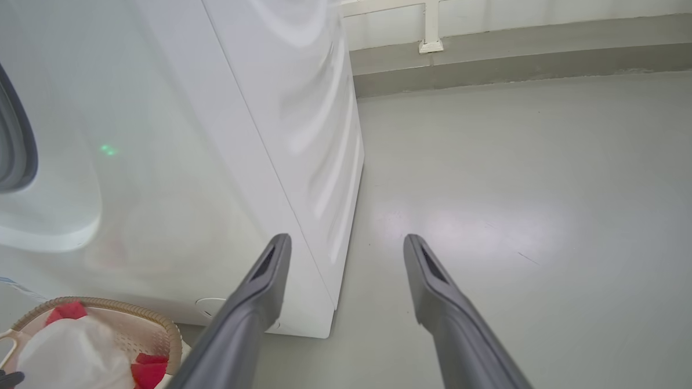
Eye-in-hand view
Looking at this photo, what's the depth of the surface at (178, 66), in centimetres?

13.6 centimetres.

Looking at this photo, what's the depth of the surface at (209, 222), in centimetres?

20.6 centimetres.

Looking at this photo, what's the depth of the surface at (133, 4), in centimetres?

11.3 centimetres.

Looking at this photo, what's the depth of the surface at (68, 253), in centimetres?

28.9 centimetres.

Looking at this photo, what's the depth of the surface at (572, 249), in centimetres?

42.4 centimetres.

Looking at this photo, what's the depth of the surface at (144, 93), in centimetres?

13.6 centimetres.

